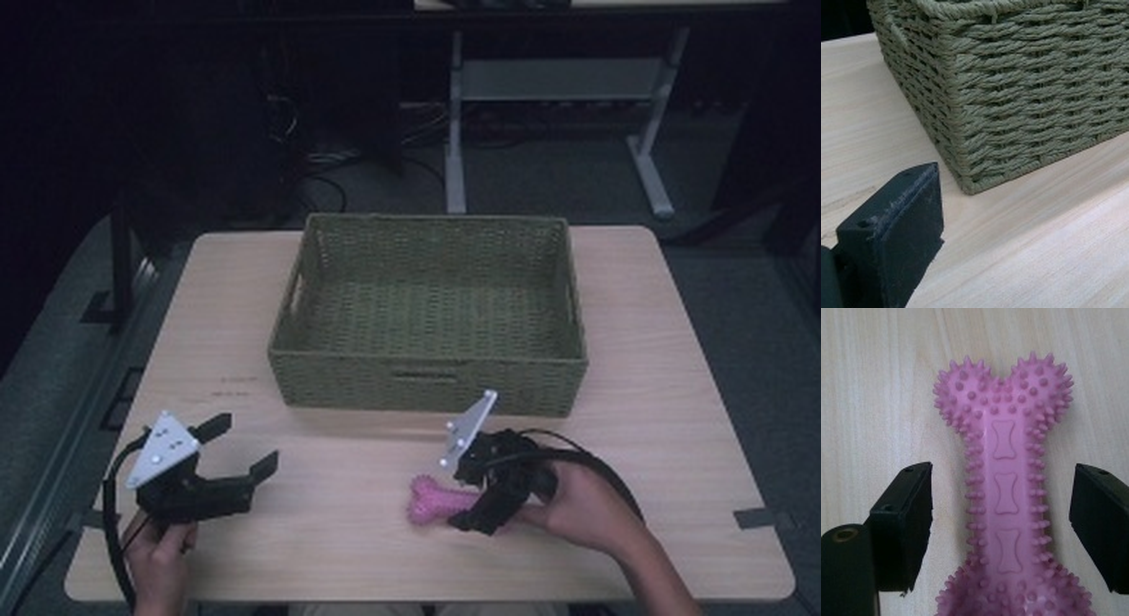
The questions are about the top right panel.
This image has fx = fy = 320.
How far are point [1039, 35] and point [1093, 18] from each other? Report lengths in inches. about 1.6 in
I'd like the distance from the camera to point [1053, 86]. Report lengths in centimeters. about 20.5 cm
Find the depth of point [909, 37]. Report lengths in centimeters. about 22.8 cm
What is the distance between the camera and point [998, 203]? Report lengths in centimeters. about 22.1 cm
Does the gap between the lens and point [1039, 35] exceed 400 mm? no
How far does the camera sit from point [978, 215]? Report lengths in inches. about 8.5 in
